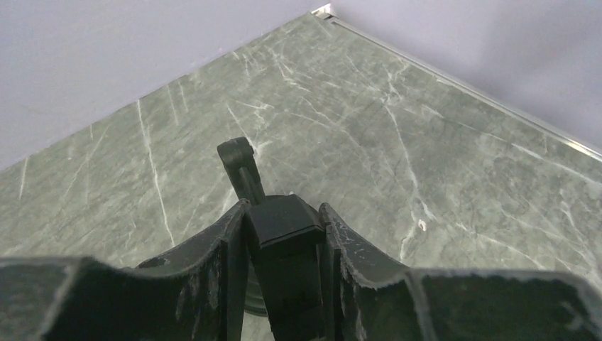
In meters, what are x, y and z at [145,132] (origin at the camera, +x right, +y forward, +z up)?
(-0.201, 0.395, 0.052)

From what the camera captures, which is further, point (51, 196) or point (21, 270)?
point (51, 196)

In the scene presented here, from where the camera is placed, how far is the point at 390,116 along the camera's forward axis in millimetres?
381

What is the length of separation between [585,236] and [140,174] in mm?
457

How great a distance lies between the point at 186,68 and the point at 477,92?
0.41 metres

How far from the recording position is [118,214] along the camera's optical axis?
32.6cm

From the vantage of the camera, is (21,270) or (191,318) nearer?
(21,270)

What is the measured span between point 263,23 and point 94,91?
27.3 centimetres

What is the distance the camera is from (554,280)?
34 mm

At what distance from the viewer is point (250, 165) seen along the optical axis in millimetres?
174

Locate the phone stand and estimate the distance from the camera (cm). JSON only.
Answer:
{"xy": [284, 241], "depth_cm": 11.2}

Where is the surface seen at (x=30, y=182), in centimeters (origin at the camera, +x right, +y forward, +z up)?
(-32.1, 36.0, -1.2)

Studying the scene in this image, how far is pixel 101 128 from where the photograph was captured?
406mm

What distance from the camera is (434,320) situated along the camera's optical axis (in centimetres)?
3.2

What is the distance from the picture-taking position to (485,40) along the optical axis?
0.40 metres

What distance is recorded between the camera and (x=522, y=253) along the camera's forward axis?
0.891ft

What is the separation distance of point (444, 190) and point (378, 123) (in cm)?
11.2

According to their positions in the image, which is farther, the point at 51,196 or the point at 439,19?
the point at 439,19
